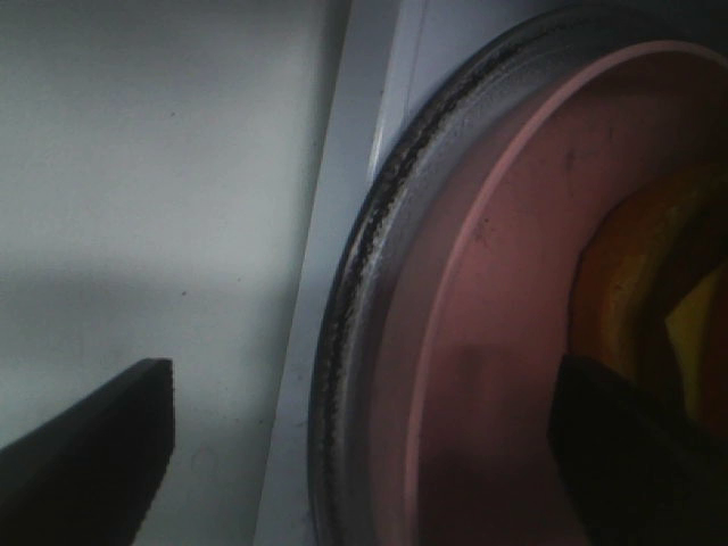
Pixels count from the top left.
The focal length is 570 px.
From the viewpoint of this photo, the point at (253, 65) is 18.0cm away.
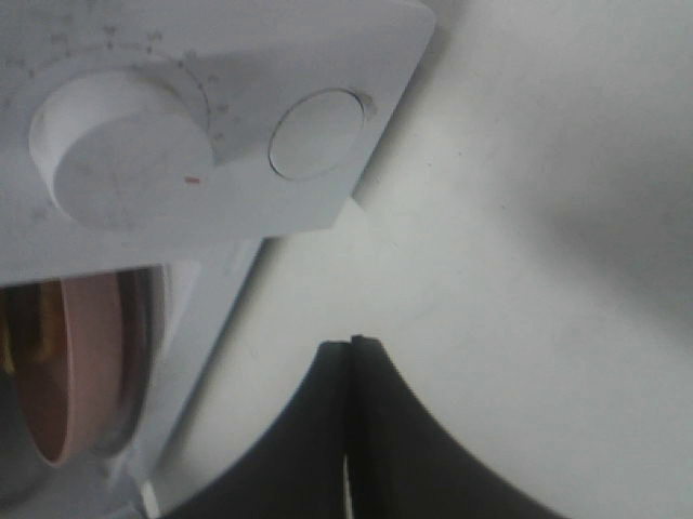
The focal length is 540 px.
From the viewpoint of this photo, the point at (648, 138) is 14.2cm away.
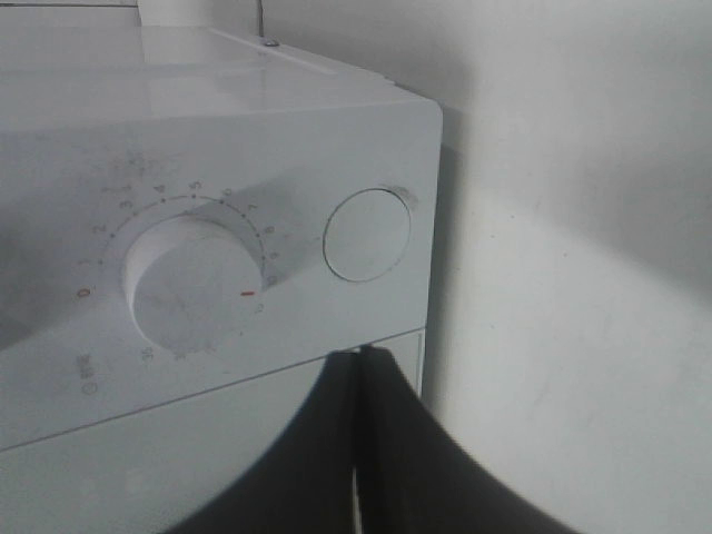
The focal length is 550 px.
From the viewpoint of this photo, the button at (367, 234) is 19.5cm away.
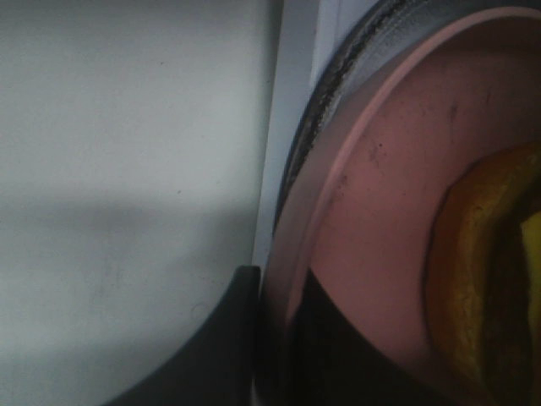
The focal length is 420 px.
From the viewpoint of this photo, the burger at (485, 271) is 14.8cm away.
